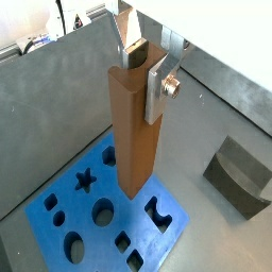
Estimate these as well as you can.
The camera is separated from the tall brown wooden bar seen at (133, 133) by 150 millimetres.
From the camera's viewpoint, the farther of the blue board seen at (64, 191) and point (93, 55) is point (93, 55).
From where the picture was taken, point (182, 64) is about 634 millimetres away.
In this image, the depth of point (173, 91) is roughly 119 millimetres.
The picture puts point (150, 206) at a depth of 364 millimetres.
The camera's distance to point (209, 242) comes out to 352 millimetres.
